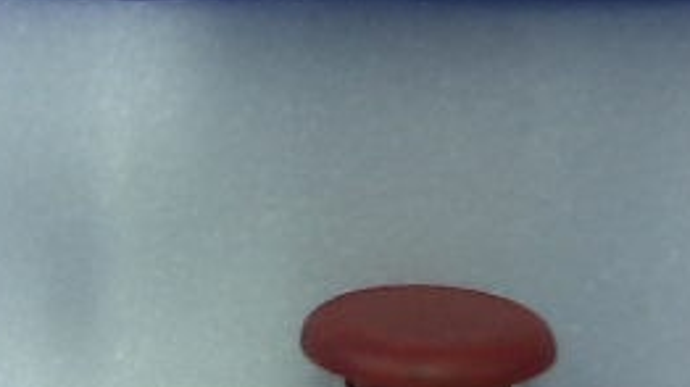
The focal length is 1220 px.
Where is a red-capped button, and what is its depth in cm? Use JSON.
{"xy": [404, 340], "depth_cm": 17.9}
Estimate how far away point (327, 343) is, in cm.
18.2
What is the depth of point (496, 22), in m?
0.205
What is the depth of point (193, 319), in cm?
20.7
